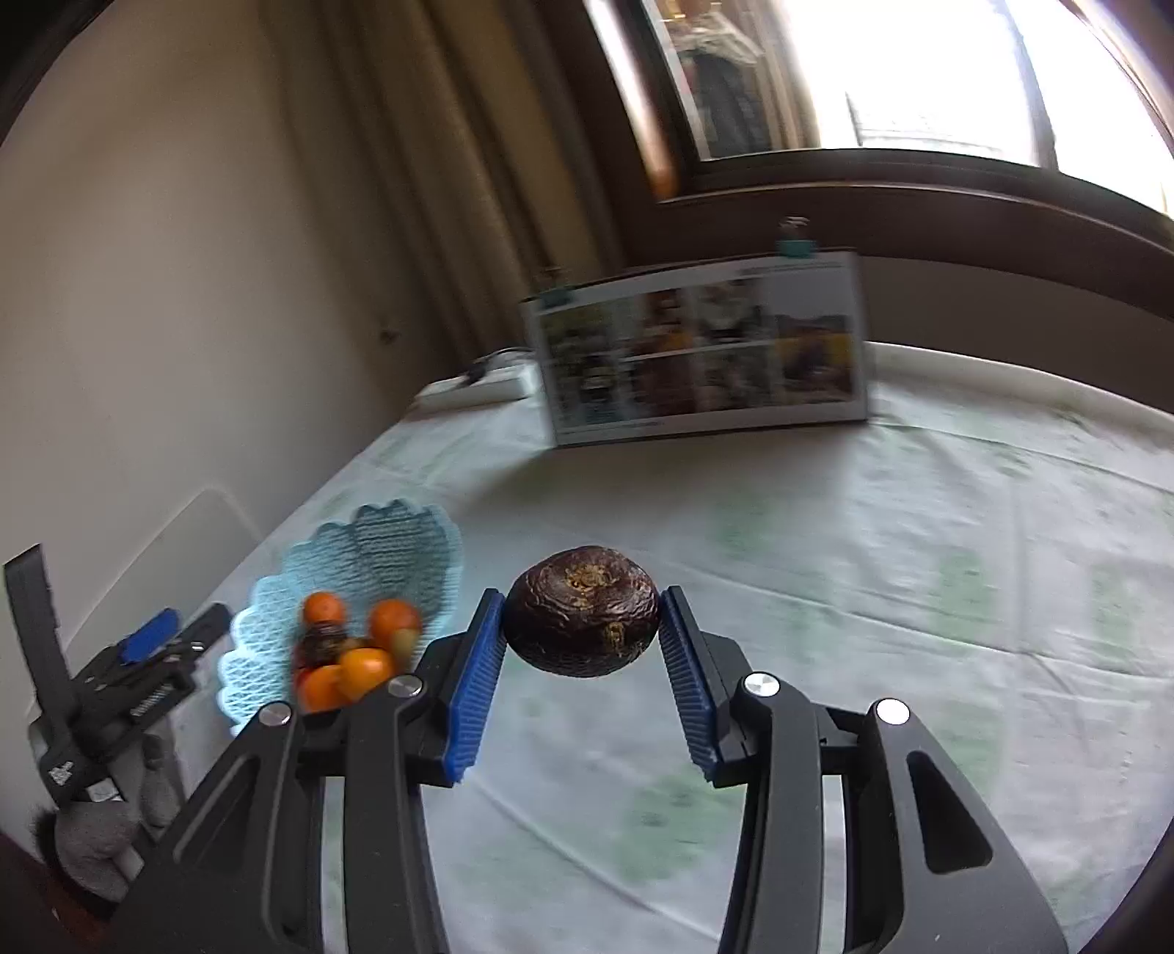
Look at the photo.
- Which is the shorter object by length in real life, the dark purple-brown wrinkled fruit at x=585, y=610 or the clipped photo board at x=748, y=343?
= dark purple-brown wrinkled fruit
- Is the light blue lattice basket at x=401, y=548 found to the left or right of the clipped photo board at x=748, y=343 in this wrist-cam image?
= left
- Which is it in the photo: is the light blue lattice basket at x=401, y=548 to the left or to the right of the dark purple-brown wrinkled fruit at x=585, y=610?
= left
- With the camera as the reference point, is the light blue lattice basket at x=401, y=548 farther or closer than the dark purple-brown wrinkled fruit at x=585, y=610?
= farther
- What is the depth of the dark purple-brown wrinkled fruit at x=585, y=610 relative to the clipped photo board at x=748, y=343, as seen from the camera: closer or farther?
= closer
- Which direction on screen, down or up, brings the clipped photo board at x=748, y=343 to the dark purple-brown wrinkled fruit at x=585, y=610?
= down
